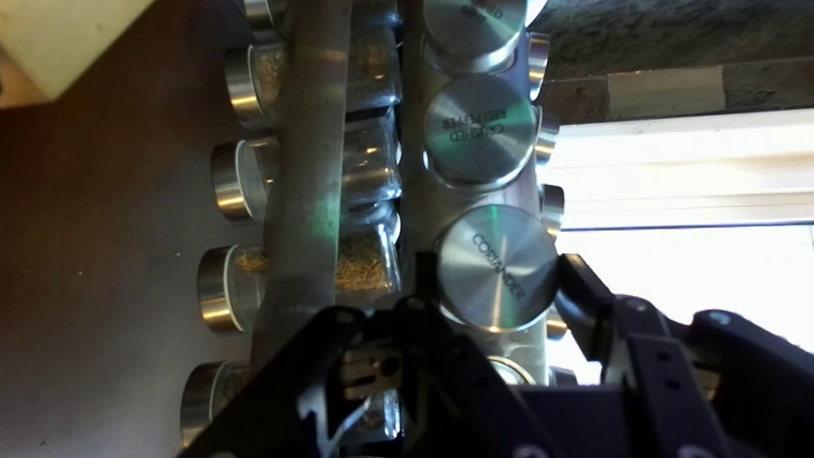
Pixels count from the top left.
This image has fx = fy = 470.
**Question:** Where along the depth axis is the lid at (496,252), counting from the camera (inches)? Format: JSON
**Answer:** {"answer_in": 6.1}

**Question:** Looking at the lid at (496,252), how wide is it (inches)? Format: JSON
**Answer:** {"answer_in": 1.5}

